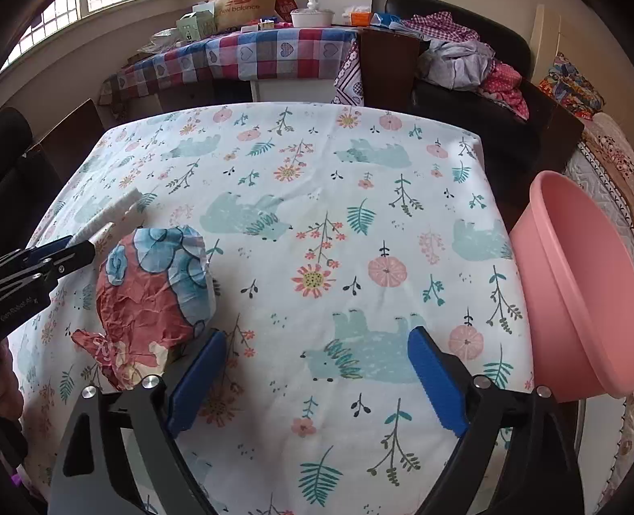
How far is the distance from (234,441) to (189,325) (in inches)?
2.43

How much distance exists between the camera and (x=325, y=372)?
113mm

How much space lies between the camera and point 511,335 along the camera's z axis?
109 mm

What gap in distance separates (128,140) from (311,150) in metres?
0.273

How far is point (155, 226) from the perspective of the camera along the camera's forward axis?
16.3cm

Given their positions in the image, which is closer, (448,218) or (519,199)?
(448,218)

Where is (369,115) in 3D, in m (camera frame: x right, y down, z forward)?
(0.055, -0.149, 0.227)

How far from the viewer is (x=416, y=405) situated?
100mm

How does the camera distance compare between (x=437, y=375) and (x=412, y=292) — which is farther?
(x=412, y=292)

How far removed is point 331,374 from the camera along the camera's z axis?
0.112 metres

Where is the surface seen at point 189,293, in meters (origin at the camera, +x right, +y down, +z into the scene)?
(-0.063, 0.017, 0.111)

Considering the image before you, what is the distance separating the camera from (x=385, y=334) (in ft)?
0.403

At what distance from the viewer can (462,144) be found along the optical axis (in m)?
0.210

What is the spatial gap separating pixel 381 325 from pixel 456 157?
187 mm

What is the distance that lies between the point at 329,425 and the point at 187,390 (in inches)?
2.61

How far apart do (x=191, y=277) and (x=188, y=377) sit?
2.18 inches

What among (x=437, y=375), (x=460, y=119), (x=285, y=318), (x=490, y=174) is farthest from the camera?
(x=490, y=174)

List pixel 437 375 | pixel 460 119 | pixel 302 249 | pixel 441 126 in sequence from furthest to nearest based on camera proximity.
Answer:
pixel 460 119 > pixel 441 126 > pixel 302 249 > pixel 437 375

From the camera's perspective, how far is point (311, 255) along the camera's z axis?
5.89 inches

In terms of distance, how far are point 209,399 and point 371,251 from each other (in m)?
0.126

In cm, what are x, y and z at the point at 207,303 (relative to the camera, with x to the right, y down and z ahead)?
(-5.6, 2.3, 11.7)

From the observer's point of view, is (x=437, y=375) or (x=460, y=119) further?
(x=460, y=119)

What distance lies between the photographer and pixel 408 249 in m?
0.151
